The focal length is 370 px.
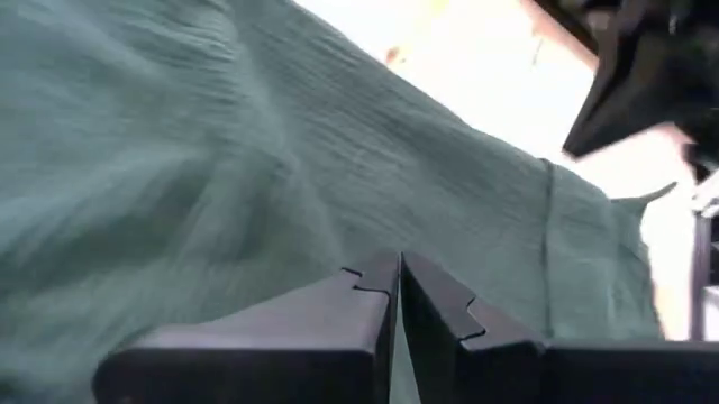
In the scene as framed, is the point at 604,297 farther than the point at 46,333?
Yes

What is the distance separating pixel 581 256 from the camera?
0.26 m

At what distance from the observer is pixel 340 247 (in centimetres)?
19.6

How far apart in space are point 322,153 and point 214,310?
0.11 m

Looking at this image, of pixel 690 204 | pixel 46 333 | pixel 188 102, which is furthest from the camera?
pixel 690 204

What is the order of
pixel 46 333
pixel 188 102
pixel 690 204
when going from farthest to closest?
pixel 690 204, pixel 188 102, pixel 46 333

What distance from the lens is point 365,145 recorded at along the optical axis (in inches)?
9.18

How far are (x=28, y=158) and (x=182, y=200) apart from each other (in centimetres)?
6.6

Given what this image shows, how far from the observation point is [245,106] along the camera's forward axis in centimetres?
21.2

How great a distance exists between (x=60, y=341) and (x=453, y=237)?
197mm

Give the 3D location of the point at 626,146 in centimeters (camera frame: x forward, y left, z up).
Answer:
(36.7, -26.9, 6.1)

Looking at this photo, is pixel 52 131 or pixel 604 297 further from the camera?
pixel 604 297

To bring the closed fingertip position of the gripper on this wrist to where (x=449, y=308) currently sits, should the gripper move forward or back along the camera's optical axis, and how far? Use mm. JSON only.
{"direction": "back", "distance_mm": 40}

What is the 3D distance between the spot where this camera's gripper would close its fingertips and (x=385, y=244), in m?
0.10

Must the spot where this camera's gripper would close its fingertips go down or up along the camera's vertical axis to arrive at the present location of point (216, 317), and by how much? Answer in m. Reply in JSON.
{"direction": "down", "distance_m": 0.031}

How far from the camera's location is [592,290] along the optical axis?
25.1 cm

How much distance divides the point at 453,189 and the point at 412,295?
16.8cm

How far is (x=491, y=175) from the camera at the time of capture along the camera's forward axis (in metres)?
0.26

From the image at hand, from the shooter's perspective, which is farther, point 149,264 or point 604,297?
point 604,297

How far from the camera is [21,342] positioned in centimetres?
13.8

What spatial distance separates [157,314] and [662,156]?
1.575 feet

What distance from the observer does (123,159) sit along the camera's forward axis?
17.5 centimetres

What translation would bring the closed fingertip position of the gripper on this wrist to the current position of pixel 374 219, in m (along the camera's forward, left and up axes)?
(0.100, 0.003, 0.011)

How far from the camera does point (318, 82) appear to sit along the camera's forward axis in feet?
0.78

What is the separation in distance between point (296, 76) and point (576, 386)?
0.23 metres

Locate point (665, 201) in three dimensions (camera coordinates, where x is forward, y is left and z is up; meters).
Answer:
(0.355, -0.299, 0.004)

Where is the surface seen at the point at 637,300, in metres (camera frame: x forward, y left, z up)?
(0.275, -0.210, -0.072)
